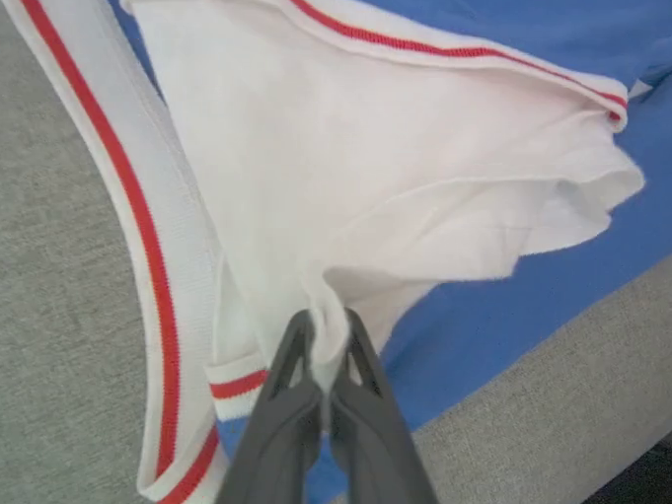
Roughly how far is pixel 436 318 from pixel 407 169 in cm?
5.2

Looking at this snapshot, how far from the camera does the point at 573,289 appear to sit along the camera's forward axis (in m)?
0.187

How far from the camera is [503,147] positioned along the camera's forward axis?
14.7 centimetres

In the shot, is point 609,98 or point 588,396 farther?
point 588,396

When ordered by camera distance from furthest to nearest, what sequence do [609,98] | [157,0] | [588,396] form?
[588,396], [609,98], [157,0]

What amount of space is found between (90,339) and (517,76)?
0.153m

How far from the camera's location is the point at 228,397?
0.418ft

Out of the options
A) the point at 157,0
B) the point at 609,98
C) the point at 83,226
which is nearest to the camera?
the point at 157,0

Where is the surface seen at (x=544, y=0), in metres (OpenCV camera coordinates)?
(0.086, -0.104, 0.197)

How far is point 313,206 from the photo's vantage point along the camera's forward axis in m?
0.127

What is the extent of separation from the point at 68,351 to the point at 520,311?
0.480 feet

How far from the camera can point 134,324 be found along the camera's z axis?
13.7 cm

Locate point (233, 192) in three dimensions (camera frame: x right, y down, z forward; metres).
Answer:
(-0.025, -0.015, 0.121)

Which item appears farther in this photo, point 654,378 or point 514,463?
point 654,378

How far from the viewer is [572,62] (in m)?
0.188

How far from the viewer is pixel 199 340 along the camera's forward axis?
0.453 feet

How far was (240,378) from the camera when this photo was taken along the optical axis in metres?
0.129

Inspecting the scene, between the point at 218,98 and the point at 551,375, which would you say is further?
the point at 551,375

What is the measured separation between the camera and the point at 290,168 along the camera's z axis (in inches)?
5.01

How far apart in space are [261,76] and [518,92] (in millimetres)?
84

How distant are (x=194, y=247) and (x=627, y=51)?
19.5 cm

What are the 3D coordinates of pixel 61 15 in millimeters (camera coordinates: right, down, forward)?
(-84, -72, 147)

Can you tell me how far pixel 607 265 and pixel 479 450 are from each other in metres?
0.092
